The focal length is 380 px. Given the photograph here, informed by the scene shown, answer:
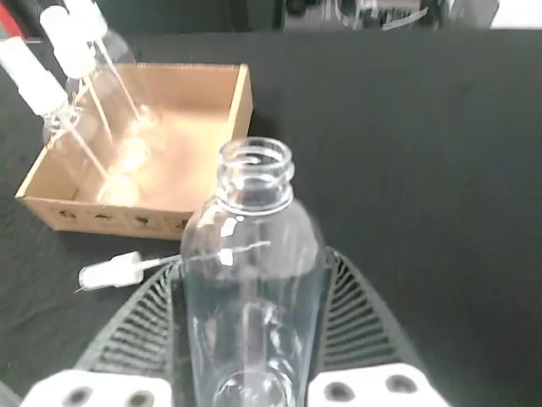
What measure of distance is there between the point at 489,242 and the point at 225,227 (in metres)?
0.25

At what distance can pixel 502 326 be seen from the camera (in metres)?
0.25

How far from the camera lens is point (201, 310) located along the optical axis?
0.11 meters

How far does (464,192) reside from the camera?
0.30 m

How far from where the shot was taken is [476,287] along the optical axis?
0.869 ft

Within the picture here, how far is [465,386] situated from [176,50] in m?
0.41

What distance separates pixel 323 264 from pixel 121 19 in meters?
0.67

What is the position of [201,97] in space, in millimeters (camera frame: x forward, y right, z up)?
(372, -63, 99)

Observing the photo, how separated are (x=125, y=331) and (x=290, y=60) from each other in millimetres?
363

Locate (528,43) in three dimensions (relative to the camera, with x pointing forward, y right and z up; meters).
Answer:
(0.377, 0.258, 0.154)

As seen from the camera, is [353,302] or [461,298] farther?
[461,298]

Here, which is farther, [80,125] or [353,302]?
[80,125]

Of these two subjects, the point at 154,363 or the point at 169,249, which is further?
the point at 169,249

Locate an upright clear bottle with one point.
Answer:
(252, 246)

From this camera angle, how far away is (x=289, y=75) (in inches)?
15.38

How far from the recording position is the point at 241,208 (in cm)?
10.0

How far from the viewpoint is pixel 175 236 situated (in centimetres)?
30.4

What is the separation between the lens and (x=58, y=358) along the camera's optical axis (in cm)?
27.0
